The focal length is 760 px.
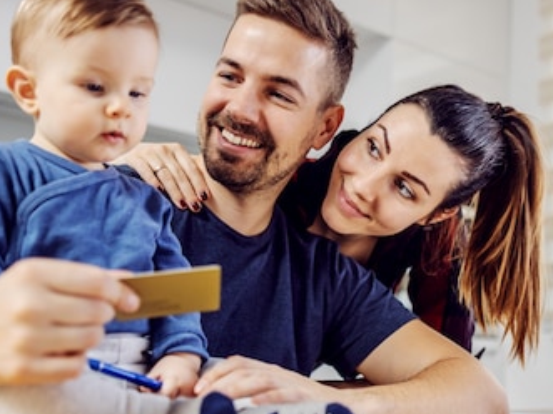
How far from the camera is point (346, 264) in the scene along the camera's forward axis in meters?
1.39

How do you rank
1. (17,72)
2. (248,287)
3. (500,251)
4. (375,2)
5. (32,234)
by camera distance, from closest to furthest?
1. (32,234)
2. (17,72)
3. (248,287)
4. (500,251)
5. (375,2)

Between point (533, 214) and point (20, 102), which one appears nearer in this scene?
point (20, 102)

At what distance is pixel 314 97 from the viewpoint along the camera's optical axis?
53.6 inches

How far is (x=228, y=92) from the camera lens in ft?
4.32

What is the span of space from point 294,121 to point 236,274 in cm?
29

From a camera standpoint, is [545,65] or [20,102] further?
[545,65]

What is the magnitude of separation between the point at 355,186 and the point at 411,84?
1.64m

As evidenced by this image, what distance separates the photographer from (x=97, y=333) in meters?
0.59

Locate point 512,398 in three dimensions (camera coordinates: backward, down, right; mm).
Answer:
(-3004, 772, 952)

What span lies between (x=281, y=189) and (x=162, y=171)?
0.80 ft

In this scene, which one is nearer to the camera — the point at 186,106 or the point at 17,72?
the point at 17,72

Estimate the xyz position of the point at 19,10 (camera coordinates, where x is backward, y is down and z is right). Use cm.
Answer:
(-99, -25, -32)

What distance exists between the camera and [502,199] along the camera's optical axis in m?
1.65

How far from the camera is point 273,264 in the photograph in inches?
52.4

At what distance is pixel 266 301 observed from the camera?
51.4 inches

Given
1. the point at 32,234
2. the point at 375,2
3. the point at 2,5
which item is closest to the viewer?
the point at 32,234

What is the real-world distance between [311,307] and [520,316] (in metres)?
0.55

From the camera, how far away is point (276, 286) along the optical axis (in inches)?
51.9

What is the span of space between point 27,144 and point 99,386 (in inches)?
14.9

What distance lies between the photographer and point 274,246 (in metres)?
1.35

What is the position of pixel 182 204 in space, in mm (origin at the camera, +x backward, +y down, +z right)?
(-1252, -3, -152)

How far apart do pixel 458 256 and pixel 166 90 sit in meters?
1.21
